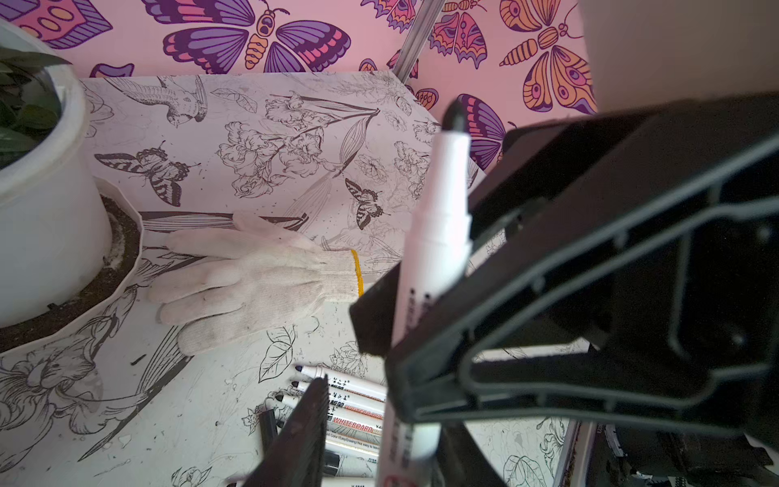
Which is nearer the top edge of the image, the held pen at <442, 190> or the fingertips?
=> The held pen at <442, 190>
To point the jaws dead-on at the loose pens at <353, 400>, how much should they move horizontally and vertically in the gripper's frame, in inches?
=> Left: 1 in; down: 7 in
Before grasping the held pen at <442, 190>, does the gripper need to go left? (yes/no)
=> No
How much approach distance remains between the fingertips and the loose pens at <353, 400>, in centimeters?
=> 11 cm
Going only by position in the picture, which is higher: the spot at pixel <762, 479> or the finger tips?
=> The finger tips
